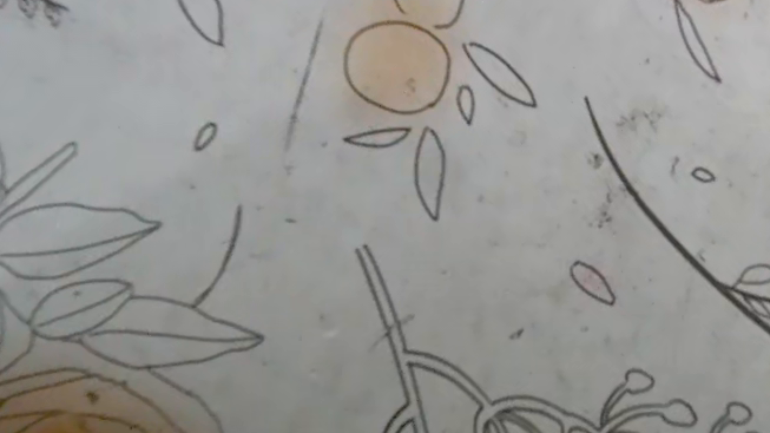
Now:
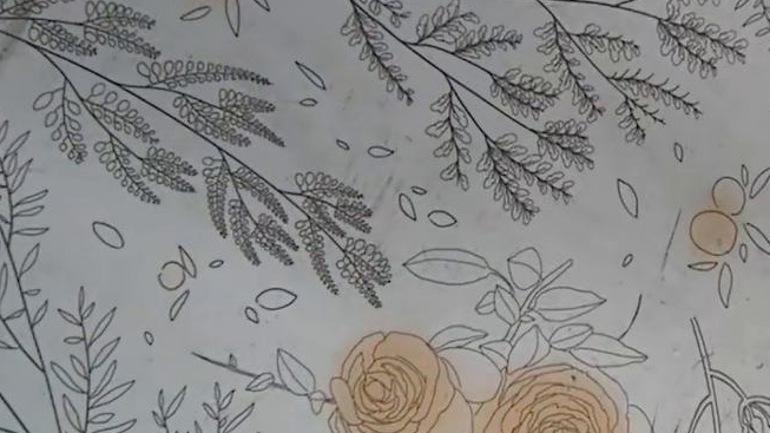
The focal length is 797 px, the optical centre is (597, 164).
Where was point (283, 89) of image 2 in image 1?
out of view
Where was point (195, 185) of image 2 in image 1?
out of view
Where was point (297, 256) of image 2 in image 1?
out of view
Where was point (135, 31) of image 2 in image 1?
out of view
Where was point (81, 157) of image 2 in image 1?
out of view
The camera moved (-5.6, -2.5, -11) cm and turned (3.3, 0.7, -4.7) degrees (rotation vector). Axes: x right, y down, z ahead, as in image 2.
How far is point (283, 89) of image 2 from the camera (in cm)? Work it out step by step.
Match in image 1: out of view, so can't triangulate
Estimated depth ≈ 19.5 cm
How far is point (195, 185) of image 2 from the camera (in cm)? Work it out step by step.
Match in image 1: out of view, so can't triangulate
Estimated depth ≈ 19.0 cm
